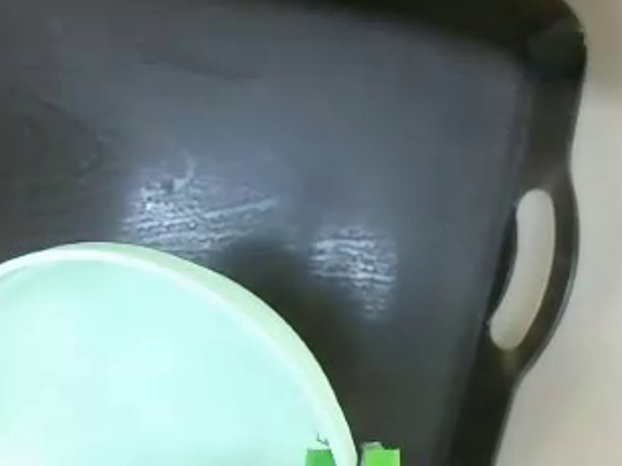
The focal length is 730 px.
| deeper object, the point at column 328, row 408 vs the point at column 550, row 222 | point at column 550, row 222 |
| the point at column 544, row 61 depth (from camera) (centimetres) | 37.2 |
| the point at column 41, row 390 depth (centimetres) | 16.2 |
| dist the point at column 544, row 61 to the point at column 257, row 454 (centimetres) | 29.3 |
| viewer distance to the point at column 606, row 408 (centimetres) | 38.2 |
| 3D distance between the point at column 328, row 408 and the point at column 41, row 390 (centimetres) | 7.4 |
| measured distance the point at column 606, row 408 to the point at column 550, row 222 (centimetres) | 11.4 |
